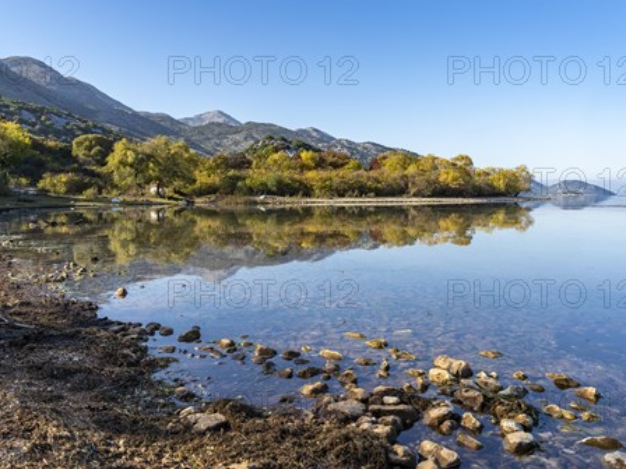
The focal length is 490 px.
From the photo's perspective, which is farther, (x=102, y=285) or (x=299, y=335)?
(x=102, y=285)

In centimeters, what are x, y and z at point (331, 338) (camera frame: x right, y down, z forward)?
(52, 290, 1363)

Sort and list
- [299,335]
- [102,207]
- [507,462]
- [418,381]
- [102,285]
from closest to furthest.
[507,462], [418,381], [299,335], [102,285], [102,207]

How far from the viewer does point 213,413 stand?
8392 millimetres

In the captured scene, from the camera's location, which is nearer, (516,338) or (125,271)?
(516,338)

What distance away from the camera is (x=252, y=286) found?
20155 millimetres

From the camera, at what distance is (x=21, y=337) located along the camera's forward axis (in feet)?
38.8

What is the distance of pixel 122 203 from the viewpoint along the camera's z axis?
76.7m

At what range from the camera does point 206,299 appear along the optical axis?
17.8 meters

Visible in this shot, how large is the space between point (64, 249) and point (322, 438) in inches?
1002

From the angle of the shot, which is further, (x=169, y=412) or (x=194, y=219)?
(x=194, y=219)

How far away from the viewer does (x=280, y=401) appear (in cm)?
953

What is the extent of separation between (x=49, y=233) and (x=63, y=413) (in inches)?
1259

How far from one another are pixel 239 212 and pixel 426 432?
61056 mm

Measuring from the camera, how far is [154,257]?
26712 millimetres

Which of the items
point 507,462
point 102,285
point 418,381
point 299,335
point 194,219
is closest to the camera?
point 507,462

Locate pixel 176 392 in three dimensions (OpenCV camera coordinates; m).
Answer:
(-2.68, 3.11, 9.59)

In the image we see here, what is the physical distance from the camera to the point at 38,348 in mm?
11331

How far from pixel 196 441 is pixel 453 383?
5.64 m

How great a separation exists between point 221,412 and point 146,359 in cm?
354

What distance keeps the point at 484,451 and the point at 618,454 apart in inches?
83.0

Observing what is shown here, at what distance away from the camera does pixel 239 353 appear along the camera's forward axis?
1197 cm

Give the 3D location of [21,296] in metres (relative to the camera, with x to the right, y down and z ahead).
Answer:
(-9.72, 2.07, 16.10)
